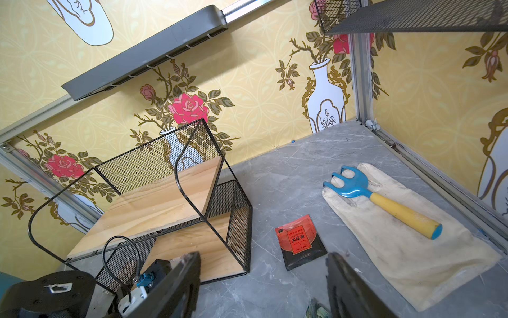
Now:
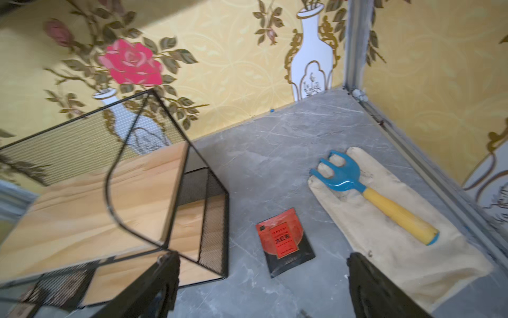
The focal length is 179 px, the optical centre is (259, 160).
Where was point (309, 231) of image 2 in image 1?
[322, 233]
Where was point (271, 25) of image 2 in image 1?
[289, 76]
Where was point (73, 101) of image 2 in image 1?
[146, 136]
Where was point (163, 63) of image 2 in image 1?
[210, 107]
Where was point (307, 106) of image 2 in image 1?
[323, 135]
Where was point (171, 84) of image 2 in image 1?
[213, 122]
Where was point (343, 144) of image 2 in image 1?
[355, 162]
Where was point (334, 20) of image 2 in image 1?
[340, 68]
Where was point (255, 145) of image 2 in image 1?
[277, 168]
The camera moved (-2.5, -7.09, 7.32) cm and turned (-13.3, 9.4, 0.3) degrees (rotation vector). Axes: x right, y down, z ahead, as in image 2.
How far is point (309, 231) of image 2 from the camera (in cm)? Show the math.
Same point in image 1: (322, 233)
Lens distortion: small
With the camera's turn undone = (322, 233) rotated by (13.3, -9.4, -0.3) degrees = (288, 186)
Disparity in y = 186 - 231 = -45 px
Pixels from centre = 186 - 160 = 26 px
Depth = (focal length · move down - pixels from centre · move ahead) / disparity = (179 · (-7.09) - 26 · 7.32) / (-45) = (-1269.11 - 190.32) / (-45) = -1459.43 / (-45) = 32.4 cm
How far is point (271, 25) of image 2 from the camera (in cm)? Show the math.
Same point in image 1: (289, 76)
Lens distortion: small, but non-square pixels can throw off triangulation
Depth ≈ 42.8 cm
